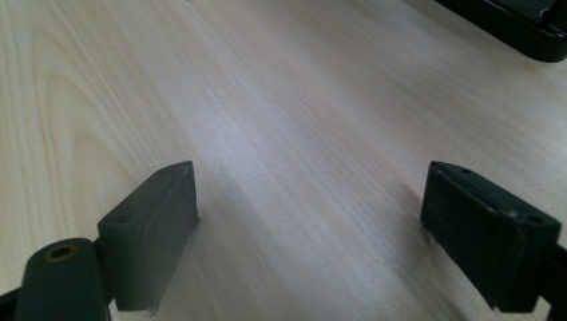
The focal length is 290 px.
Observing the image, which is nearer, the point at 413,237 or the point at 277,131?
the point at 413,237

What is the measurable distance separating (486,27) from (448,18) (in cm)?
1.9

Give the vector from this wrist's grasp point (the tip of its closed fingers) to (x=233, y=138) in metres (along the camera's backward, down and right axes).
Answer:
(-0.008, -0.016, -0.029)

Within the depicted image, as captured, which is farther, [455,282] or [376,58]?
[376,58]

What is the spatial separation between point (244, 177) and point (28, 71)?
0.407 ft

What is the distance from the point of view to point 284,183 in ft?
0.362

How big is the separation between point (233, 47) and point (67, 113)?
0.082 meters

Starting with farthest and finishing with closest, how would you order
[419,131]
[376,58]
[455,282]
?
[376,58] > [419,131] > [455,282]

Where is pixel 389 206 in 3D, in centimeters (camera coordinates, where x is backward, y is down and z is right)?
(-10.5, 1.7, 3.9)

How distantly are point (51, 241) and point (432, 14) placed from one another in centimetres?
20.3

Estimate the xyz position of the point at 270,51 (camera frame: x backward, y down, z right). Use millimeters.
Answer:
(-145, -54, -6)

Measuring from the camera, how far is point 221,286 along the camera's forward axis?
9.3cm

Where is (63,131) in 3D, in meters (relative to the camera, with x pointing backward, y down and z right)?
(-0.124, -0.012, -0.094)

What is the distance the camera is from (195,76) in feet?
0.453

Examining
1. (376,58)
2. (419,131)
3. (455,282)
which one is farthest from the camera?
(376,58)

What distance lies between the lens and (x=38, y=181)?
11.2cm

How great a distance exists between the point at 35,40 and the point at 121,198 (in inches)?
4.47

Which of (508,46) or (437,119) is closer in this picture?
(437,119)

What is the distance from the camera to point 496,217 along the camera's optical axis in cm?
6.3

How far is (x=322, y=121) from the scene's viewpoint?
0.407 feet

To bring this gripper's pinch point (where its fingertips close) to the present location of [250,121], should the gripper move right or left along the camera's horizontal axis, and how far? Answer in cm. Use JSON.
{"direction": "left", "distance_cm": 2.3}

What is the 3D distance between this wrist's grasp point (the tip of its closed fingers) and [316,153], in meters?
0.011

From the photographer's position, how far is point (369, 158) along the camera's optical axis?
115 mm

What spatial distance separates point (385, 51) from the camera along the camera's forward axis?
144 mm

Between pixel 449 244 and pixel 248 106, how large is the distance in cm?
9.2

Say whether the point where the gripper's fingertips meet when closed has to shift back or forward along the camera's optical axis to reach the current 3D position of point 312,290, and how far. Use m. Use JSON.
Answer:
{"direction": "back", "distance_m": 0.020}

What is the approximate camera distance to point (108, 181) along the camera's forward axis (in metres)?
0.112
